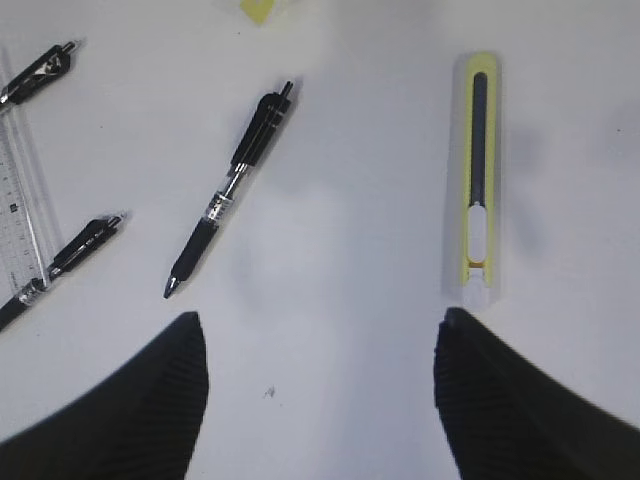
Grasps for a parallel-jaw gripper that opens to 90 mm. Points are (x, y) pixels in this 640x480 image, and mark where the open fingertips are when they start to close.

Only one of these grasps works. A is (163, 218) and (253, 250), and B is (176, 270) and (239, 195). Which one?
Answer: A

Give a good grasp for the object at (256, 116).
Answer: [[188, 170], [265, 225]]

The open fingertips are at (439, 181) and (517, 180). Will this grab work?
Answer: Yes

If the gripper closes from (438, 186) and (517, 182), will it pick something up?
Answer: Yes

